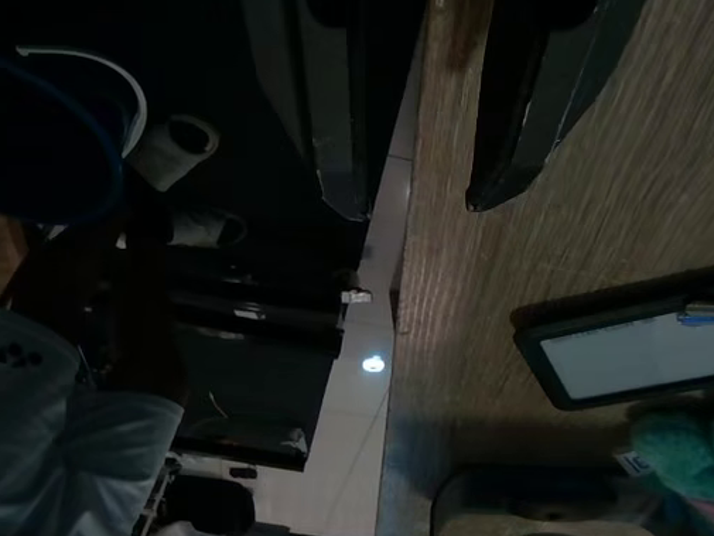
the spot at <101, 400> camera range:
0.862 m
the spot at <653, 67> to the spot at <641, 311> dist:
0.086 m
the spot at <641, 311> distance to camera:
0.179 m
